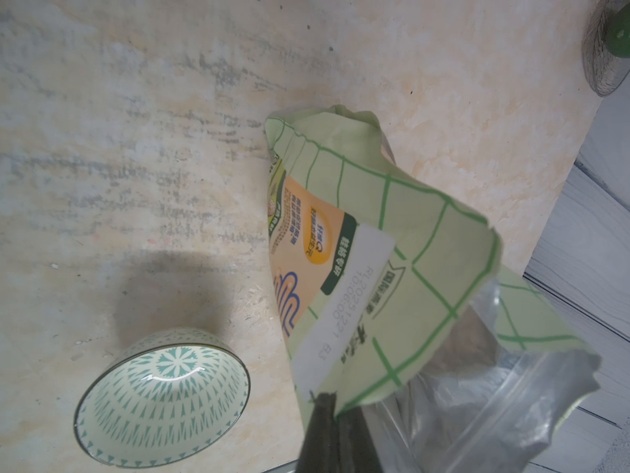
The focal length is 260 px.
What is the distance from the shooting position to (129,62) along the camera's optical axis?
0.601ft

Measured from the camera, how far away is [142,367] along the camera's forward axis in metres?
0.235

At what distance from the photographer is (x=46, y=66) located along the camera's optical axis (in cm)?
17.0

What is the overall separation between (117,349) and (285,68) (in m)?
0.265

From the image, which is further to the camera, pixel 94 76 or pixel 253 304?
pixel 253 304

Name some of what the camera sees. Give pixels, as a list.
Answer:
- pouch [371,245]

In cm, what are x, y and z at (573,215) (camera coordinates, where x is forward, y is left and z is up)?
(46.4, -47.5, 3.7)

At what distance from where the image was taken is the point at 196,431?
9.39 inches

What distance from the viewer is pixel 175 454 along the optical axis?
22.5cm

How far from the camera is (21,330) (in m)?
0.205

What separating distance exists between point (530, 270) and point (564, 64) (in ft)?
1.121

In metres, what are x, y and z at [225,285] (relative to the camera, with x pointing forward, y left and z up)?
(0.257, 0.085, -0.045)

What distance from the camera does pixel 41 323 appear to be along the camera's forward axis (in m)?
0.208

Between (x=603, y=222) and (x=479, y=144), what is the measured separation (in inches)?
12.58

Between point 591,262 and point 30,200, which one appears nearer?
point 30,200

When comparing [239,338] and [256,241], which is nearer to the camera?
[256,241]

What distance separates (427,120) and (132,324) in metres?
0.344

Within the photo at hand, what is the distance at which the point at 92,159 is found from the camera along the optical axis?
191 mm
